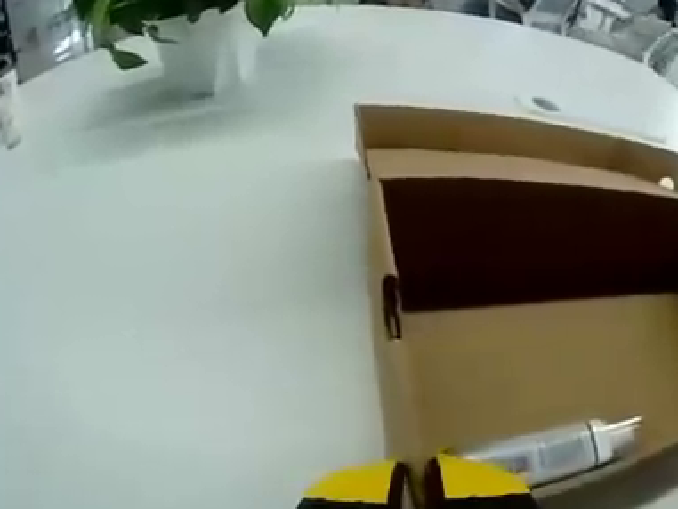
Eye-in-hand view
Where in the image can you see a white table?
(100, 333)

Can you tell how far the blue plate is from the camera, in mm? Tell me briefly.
This photo doesn't show any blue plate.

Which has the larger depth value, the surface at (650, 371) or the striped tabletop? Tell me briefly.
I can't spot any striped tabletop.

Between the surface at (276, 184) and the silver tube @ (556, 447), how far is it, in mm? Tell me briefly.
292 mm

